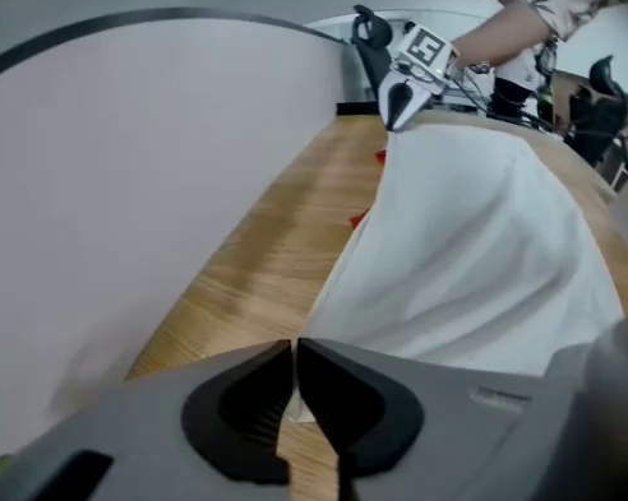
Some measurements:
Of the surface at (x=443, y=240) and the surface at (x=349, y=203), the shallower in depth is the surface at (x=443, y=240).
Measured in 3D, the distance from the surface at (x=308, y=154) to the surface at (x=412, y=205) is 23.0 cm.
The estimated distance from the surface at (x=309, y=230) to the surface at (x=349, y=203) is 6.2 cm.
